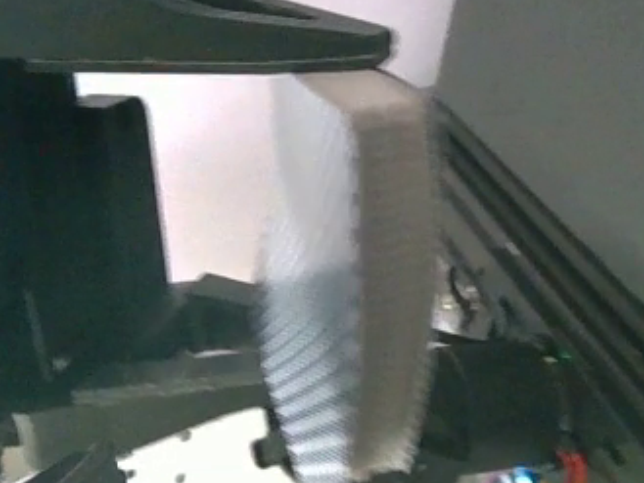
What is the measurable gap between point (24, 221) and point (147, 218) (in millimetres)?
41

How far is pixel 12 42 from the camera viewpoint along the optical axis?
13.6 centimetres

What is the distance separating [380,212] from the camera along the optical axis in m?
0.107

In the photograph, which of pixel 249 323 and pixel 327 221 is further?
pixel 249 323

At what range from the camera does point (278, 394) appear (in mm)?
146

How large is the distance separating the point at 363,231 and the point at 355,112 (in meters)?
0.016

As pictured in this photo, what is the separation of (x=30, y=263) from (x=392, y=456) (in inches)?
3.53

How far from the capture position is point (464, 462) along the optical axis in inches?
13.43

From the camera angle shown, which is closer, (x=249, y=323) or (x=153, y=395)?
(x=153, y=395)

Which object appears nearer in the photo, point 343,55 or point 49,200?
point 343,55

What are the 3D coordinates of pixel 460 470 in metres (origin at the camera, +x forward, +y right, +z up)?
(0.341, 0.063, -0.102)

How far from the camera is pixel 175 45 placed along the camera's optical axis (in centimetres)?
13.4

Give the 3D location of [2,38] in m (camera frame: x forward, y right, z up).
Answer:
(0.136, -0.055, 0.035)

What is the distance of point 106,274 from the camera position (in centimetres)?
18.9

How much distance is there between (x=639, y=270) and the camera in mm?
334

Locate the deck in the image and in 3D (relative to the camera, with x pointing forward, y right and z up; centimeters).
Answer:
[382, 259], at (10.8, 0.9, -0.2)

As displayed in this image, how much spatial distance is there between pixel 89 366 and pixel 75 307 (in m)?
0.014

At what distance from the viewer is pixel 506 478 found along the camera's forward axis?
433 mm
